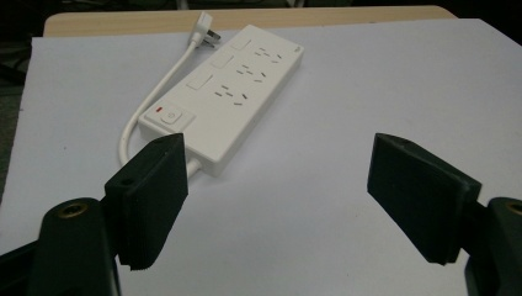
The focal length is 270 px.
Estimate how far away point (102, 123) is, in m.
0.257
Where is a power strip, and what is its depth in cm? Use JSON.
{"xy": [212, 107], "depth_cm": 25.8}
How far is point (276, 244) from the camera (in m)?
0.213
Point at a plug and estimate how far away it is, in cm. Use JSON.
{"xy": [203, 36], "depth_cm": 33.5}
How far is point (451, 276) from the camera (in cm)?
21.9
